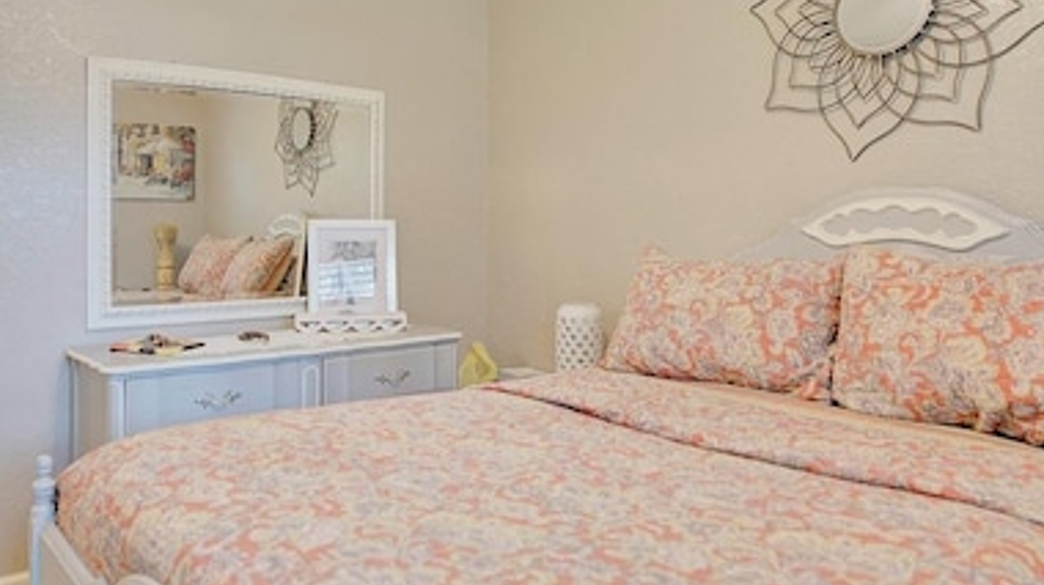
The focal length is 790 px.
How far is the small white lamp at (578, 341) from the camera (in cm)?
288.7
